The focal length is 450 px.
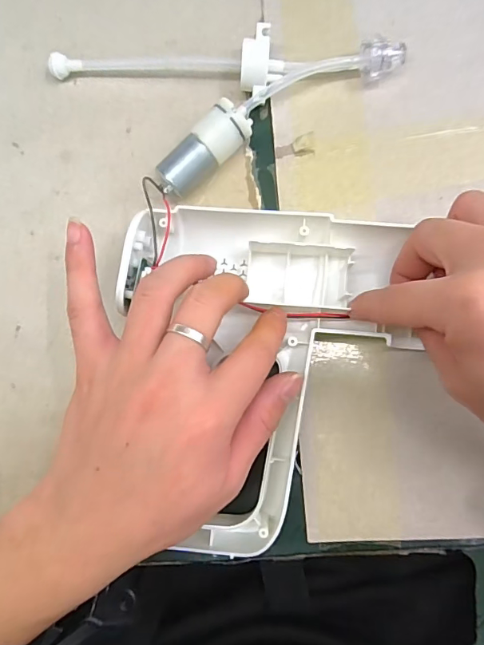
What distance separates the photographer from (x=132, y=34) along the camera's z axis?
29.1 centimetres

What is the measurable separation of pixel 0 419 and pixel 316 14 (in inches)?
12.59

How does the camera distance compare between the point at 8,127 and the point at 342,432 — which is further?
the point at 8,127

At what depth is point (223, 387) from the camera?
19.0 cm

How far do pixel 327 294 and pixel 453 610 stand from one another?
11.63 inches

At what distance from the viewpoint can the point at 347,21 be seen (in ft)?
0.913

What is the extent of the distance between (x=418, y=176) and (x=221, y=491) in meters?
0.212

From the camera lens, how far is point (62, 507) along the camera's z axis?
19.1 cm

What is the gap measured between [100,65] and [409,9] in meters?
0.198

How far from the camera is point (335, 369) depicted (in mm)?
261

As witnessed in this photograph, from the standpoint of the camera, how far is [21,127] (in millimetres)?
292

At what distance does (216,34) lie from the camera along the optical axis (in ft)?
0.944

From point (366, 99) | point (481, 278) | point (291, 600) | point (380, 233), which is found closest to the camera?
point (481, 278)

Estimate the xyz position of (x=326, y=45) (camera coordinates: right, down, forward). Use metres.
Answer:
(0.053, -0.173, 0.280)

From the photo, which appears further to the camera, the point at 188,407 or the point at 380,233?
the point at 380,233

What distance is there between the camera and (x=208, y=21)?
0.949 ft

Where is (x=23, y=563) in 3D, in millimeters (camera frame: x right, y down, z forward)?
(-92, 102, 190)

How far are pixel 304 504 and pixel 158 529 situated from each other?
101 millimetres

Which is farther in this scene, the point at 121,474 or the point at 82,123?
the point at 82,123

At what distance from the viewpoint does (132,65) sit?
0.288m

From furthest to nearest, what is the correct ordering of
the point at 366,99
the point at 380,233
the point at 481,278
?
the point at 366,99 → the point at 380,233 → the point at 481,278

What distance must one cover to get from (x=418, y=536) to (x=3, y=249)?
0.301m

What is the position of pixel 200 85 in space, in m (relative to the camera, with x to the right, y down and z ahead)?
(-0.026, -0.151, 0.285)
